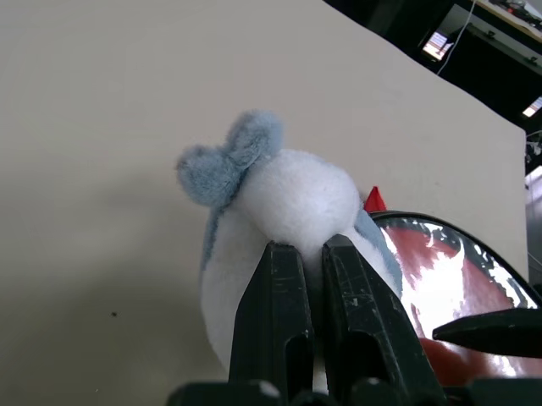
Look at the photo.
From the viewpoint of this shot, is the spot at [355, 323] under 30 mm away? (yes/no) no
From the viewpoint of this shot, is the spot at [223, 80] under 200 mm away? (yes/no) no
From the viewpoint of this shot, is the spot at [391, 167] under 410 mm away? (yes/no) yes
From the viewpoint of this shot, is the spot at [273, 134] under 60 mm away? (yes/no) no
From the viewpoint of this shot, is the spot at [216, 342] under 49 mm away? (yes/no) no
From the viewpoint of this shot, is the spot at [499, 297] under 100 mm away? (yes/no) no
